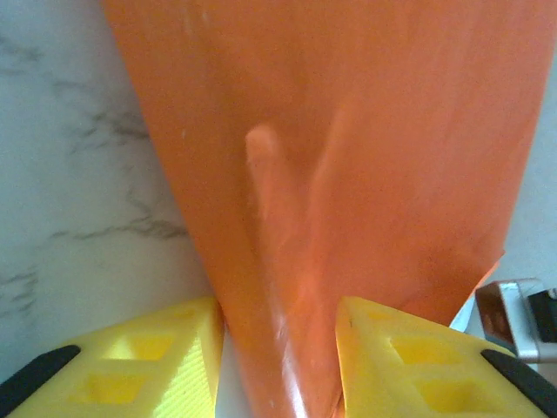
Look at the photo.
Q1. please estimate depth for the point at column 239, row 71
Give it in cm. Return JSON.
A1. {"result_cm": 7.7}

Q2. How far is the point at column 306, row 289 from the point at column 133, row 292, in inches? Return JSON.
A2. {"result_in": 2.4}

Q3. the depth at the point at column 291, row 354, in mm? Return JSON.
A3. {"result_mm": 121}

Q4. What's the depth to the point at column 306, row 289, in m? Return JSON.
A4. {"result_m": 0.119}

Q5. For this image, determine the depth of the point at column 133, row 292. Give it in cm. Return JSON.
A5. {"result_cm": 7.6}

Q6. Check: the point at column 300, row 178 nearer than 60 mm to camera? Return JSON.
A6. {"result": false}

